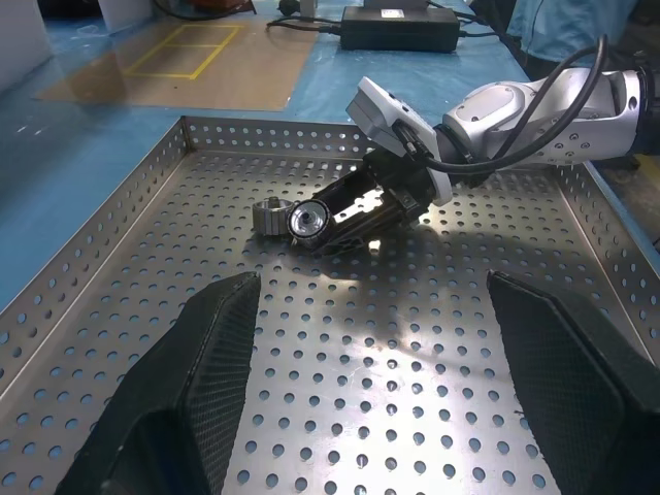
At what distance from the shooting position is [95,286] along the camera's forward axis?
0.295 m

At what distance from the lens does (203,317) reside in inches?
2.97

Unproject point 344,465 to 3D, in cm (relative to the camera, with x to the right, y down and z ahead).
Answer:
(0.8, 10.9, 20.2)

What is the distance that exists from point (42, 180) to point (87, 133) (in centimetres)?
10.2

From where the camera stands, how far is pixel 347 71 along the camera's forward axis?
0.632 meters

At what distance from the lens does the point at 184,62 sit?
2.154ft

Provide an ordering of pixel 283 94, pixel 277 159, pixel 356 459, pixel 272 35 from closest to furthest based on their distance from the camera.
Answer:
pixel 356 459 < pixel 277 159 < pixel 283 94 < pixel 272 35

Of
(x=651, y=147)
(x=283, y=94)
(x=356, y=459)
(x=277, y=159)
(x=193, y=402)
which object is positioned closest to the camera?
(x=193, y=402)

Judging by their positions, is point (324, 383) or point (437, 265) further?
point (437, 265)

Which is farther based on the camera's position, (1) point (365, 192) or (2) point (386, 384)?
(1) point (365, 192)

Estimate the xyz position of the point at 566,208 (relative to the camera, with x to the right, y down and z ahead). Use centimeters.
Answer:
(21.5, -3.8, 36.4)

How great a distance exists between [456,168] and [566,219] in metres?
0.159

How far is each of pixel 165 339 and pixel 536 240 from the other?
0.328 m

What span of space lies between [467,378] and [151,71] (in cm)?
63.6

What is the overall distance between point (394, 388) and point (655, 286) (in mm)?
183

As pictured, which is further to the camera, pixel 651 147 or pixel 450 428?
pixel 651 147

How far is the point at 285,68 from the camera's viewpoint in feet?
2.105

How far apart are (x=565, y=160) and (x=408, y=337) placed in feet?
0.599

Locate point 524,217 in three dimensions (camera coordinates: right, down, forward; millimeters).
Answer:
(172, -29, 355)

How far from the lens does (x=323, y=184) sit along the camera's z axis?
0.392 m

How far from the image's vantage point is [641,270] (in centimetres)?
26.9

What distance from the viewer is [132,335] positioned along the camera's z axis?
0.864ft

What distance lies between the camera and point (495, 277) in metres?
0.098
